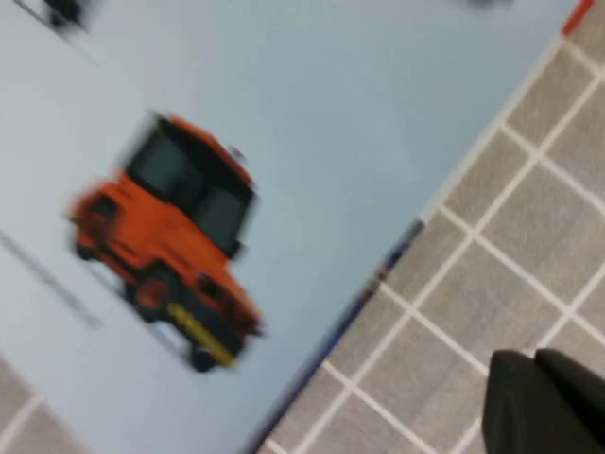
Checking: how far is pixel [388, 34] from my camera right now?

23.4 cm

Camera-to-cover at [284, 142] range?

23.5 cm

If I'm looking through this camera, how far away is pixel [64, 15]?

23.0 cm

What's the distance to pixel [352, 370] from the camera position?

24.1 cm

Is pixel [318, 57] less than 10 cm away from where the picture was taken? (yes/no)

no

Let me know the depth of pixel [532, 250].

24.0 cm

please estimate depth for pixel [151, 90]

23.3 cm

